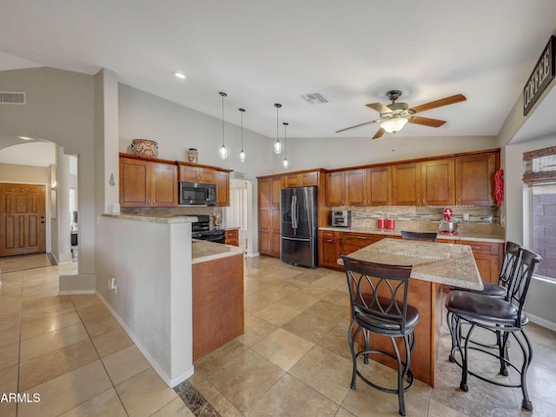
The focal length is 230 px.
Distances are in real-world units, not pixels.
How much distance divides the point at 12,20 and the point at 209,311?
377 cm

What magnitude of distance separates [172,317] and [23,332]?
212 cm

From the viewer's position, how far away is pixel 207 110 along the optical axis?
4.80 m

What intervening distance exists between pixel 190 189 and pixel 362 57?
355 cm

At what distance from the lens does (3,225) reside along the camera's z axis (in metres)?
6.24

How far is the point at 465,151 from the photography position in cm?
391

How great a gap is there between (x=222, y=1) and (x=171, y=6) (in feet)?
1.70

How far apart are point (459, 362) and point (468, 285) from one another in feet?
3.74

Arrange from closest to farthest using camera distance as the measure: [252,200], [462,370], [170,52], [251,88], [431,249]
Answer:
[462,370], [431,249], [170,52], [251,88], [252,200]

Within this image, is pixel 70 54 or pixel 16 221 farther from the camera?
pixel 16 221

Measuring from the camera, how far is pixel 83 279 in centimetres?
357

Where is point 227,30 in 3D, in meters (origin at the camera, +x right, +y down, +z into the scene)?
(-0.49, -1.74, 2.24)

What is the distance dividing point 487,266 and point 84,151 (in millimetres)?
6361

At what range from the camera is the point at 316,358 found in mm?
2016

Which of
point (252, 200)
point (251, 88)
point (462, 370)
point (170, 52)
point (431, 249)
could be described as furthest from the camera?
point (252, 200)

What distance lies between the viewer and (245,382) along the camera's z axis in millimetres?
1766

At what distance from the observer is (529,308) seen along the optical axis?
2679 mm

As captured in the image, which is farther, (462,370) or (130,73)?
(130,73)

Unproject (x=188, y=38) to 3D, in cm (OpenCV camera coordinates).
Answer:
(-95, -181, 245)

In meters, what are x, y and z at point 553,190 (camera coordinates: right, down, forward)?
(3.25, -0.21, 2.60)

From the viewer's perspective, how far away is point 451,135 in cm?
403

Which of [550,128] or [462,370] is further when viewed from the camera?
[550,128]

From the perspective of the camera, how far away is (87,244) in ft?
11.9
